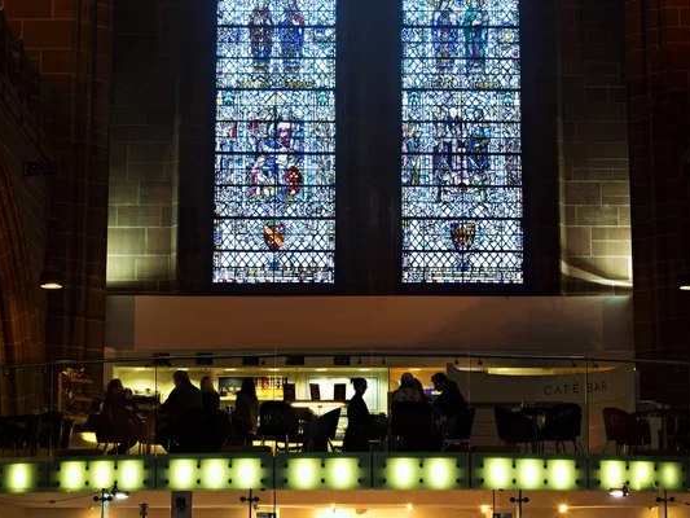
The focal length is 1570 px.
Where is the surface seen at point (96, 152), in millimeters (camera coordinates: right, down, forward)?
(-3290, -1414, 20769)

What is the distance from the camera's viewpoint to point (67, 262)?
2035cm

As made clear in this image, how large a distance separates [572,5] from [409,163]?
3.43m

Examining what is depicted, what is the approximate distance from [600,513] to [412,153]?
7.20 m

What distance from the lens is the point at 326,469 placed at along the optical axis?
14.4m

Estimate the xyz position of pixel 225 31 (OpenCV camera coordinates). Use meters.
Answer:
(-1.80, -3.44, 23.72)

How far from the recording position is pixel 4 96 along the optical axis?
1693cm

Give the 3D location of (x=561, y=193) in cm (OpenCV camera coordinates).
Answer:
(318, -96, 2298)

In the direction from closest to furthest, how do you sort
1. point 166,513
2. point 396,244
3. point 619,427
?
1. point 619,427
2. point 166,513
3. point 396,244

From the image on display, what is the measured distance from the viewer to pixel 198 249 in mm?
22726

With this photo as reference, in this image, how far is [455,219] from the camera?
76.0 ft

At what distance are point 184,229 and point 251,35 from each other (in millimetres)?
3248

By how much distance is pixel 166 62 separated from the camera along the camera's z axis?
76.4ft

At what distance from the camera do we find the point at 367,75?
23326mm

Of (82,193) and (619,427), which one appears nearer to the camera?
(619,427)

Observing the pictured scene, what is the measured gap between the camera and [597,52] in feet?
77.0

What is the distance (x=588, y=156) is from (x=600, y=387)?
910 cm

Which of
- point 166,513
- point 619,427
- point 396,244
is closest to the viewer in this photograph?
point 619,427

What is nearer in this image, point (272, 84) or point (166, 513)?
point (166, 513)

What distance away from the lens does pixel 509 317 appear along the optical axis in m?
21.5

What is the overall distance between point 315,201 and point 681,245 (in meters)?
5.63

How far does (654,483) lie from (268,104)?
433 inches
